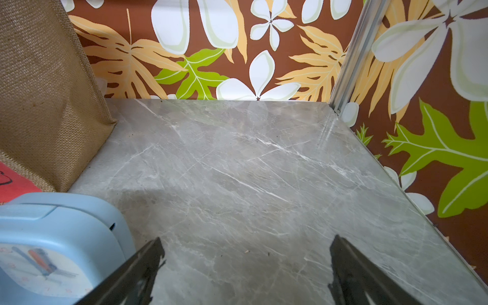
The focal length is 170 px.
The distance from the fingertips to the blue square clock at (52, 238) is 11.2 cm.
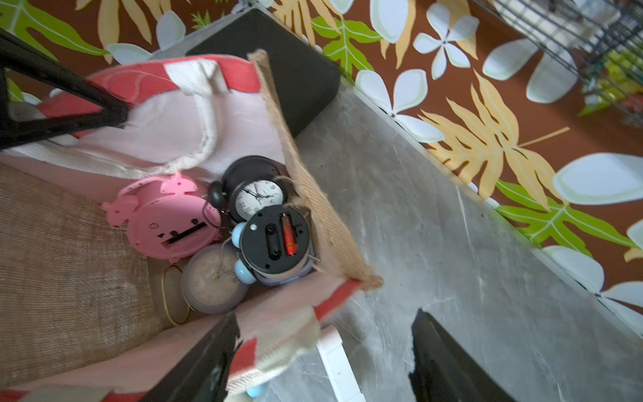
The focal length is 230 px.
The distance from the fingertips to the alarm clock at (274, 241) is 19.3 cm.
